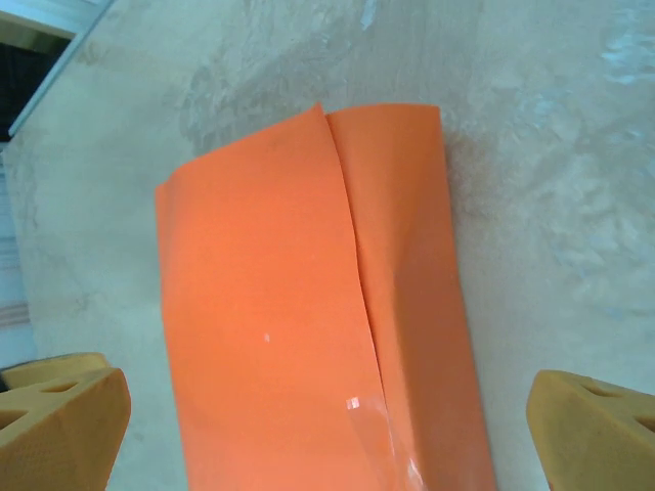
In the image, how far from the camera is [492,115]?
0.176m

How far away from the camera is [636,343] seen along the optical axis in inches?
5.98

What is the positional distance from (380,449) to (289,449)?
0.045m

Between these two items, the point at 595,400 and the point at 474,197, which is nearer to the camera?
the point at 595,400

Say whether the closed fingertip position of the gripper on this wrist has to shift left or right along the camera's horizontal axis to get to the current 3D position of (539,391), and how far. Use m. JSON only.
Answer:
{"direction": "right", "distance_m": 0.047}

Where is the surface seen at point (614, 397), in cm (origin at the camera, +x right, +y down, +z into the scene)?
(5.5, 2.9, 7.6)

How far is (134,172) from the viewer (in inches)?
14.51

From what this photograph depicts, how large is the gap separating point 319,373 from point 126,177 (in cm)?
31.2

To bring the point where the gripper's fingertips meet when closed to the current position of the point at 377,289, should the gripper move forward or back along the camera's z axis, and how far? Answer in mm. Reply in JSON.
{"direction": "forward", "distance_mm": 46}

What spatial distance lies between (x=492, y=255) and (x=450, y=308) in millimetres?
33

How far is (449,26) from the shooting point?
0.185 metres

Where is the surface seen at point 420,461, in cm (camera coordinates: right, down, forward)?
(3.3, 7.6, 13.8)

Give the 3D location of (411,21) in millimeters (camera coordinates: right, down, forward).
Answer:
(42, -108, 195)

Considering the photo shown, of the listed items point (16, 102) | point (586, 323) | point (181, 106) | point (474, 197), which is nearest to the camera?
point (586, 323)

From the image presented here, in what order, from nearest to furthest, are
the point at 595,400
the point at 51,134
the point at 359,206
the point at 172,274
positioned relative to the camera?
the point at 595,400 → the point at 359,206 → the point at 172,274 → the point at 51,134

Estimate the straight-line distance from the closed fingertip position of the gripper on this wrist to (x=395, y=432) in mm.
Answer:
61

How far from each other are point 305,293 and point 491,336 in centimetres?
9.2

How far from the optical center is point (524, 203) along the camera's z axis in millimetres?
172

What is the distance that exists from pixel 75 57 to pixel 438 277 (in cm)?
45.9

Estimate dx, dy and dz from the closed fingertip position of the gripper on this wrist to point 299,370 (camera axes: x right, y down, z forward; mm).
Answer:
(-11, 17, 67)

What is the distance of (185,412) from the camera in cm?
21.6

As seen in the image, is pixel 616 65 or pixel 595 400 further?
pixel 616 65

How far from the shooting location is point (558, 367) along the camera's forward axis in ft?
0.554

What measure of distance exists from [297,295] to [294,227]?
1.04 inches

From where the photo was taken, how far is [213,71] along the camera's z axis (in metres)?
0.289

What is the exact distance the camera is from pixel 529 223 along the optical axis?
17.1cm

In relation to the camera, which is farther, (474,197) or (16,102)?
(16,102)
